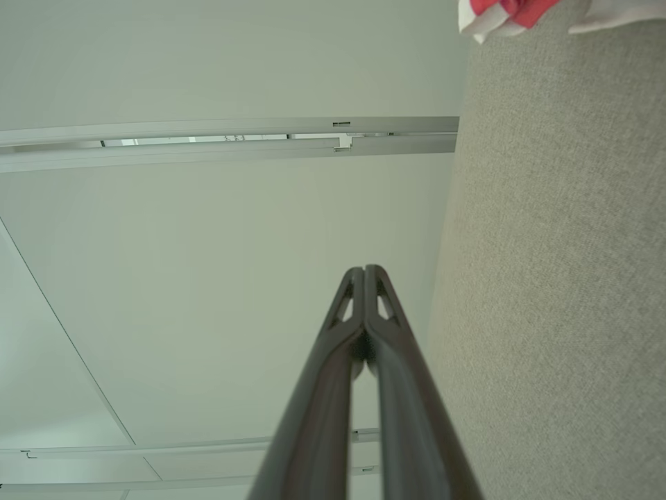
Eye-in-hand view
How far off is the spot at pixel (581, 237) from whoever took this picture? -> The camera is 16.5 cm from the spot at pixel (581, 237).
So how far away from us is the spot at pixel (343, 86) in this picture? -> It's roughly 64.8 cm from the lens.
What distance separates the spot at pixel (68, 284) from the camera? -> Maybe 84.1 cm.
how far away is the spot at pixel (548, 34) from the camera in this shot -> It's about 18.5 cm away.
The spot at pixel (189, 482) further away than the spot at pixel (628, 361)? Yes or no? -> yes
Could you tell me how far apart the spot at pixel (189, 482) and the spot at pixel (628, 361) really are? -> My estimate is 147.2 cm.
